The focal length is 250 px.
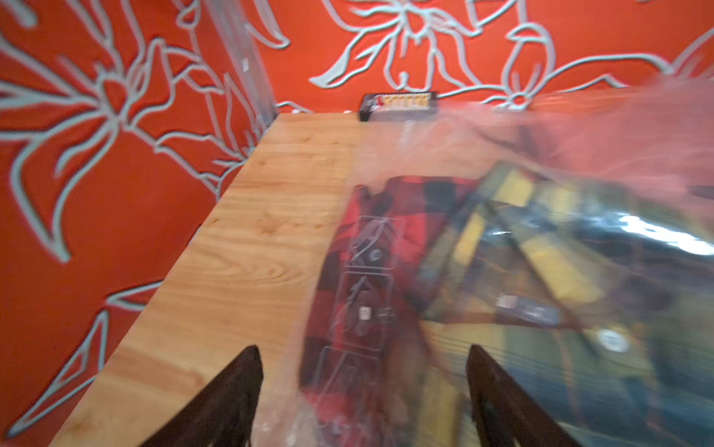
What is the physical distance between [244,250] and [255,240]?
0.69 inches

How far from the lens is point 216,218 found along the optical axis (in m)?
0.37

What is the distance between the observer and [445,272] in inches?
8.22

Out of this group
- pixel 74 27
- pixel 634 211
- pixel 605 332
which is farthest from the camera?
pixel 74 27

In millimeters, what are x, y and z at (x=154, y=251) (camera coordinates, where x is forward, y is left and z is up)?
(330, 272, -42)

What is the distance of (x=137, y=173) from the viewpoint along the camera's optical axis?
1.002ft

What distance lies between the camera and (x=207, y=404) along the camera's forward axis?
6.5cm

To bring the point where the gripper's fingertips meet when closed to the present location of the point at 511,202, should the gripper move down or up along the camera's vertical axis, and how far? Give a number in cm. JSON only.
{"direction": "up", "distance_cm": 6.3}

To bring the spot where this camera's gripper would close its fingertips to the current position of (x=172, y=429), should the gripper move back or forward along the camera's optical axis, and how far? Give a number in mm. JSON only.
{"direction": "back", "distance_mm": 37}

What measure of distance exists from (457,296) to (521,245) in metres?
0.07

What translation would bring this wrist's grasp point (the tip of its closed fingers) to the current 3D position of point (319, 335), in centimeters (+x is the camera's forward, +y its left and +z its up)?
(11.0, 3.3, -4.0)

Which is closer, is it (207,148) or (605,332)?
(605,332)

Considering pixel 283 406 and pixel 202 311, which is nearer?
pixel 283 406

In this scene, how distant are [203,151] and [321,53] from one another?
0.26 m

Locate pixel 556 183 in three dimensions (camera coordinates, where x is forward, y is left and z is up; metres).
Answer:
(0.231, -0.182, 0.029)

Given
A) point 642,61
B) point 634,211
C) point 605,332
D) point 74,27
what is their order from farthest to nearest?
point 642,61, point 74,27, point 634,211, point 605,332

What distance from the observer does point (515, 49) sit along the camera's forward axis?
1.254 feet

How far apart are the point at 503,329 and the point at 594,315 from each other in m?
0.06

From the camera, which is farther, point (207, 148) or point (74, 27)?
point (207, 148)

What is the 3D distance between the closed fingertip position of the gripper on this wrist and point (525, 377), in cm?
11.8

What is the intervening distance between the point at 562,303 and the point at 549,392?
0.194 ft

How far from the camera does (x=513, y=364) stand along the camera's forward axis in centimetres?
15.3

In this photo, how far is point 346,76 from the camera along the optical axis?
0.47 m

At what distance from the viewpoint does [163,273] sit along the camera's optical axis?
13.44 inches

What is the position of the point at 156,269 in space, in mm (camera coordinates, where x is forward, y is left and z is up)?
(333, 272, -65)

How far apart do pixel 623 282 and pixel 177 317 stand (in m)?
0.41

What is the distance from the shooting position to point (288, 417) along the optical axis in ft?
0.69
